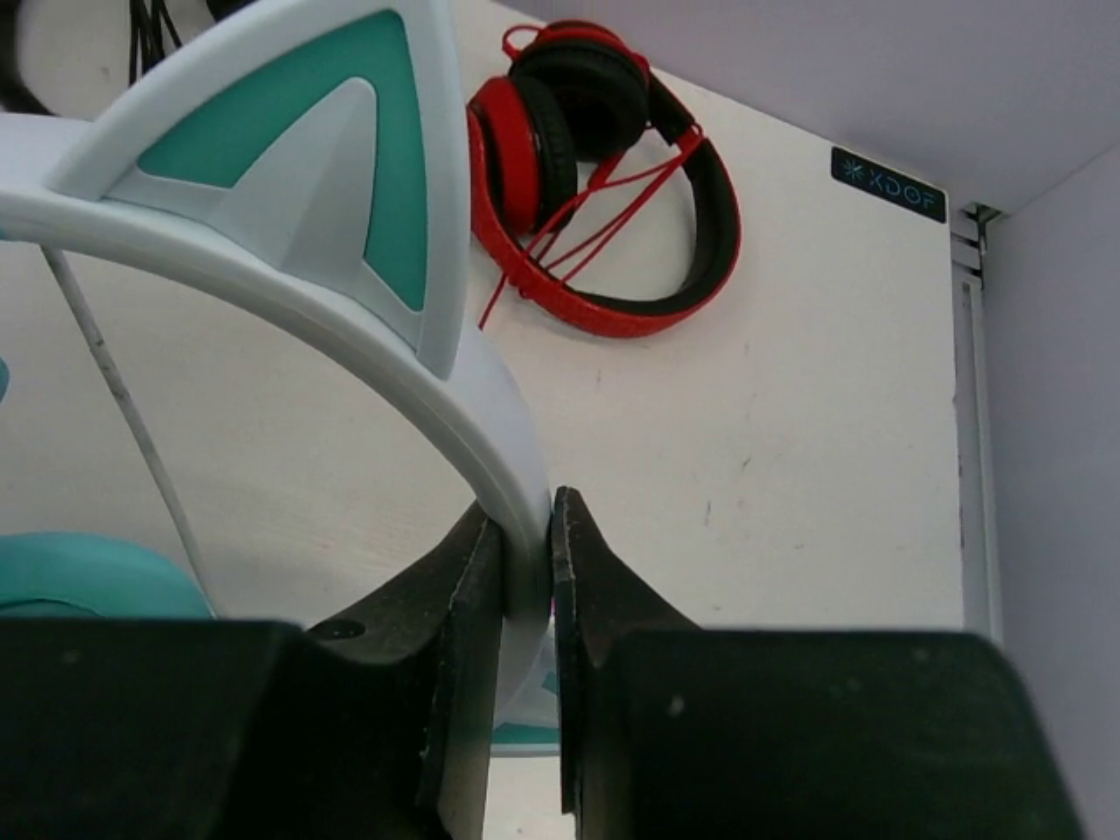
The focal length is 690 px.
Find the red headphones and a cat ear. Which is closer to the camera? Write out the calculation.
Red headphones: pixel (578, 97), depth: about 39.6 cm
Cat ear: pixel (305, 130), depth: about 8.5 cm
Depths: 8.5 < 39.6
Closer to the camera: cat ear
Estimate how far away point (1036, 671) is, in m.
0.45
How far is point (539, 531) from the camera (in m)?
0.12
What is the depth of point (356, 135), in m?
0.09
